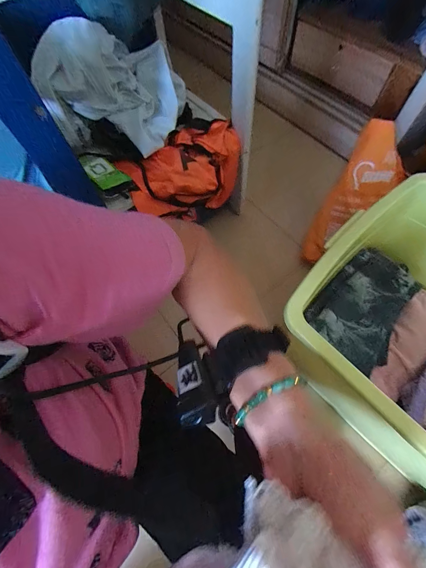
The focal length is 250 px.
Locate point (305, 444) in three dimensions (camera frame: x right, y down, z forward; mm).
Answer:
(59, 104, 164)

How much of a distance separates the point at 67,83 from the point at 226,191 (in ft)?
1.294

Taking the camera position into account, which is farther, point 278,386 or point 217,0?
point 217,0

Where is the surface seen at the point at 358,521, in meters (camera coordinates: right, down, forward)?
(0.080, 0.130, 0.140)

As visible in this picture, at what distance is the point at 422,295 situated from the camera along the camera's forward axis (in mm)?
602

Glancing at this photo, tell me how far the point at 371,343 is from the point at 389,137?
456mm

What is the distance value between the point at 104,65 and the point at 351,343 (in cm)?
75.3

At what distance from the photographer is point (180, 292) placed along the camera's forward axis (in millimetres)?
270

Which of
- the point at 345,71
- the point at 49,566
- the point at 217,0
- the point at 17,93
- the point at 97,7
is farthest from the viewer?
the point at 345,71

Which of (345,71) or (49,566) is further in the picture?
(345,71)

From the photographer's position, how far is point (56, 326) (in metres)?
0.152

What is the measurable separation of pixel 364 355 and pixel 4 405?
56.3 centimetres

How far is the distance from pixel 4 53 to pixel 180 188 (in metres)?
0.356

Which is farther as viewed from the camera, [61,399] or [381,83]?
[381,83]

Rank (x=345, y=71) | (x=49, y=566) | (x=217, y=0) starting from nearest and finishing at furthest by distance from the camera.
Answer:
(x=49, y=566) < (x=217, y=0) < (x=345, y=71)

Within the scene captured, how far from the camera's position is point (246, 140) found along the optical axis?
641 mm

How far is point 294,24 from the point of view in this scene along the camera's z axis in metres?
0.884

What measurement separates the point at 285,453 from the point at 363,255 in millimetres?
543

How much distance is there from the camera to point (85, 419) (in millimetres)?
197

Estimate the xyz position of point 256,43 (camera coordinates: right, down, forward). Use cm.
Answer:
(8.2, -45.6, 48.4)

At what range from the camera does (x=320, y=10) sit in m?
0.870

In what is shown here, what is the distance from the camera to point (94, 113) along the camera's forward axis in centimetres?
54.8

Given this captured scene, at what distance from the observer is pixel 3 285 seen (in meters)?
0.118
